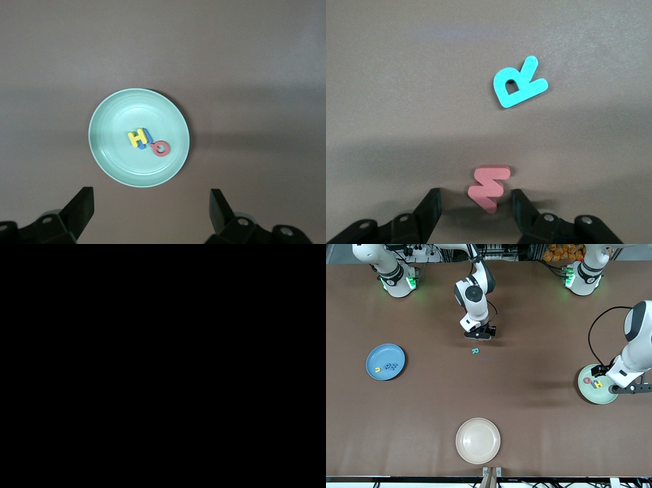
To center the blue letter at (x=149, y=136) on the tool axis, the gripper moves 2.1 cm left and 1.7 cm up.
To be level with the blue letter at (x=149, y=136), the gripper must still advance 23.2 cm.
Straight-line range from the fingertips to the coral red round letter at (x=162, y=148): 23.6 cm.
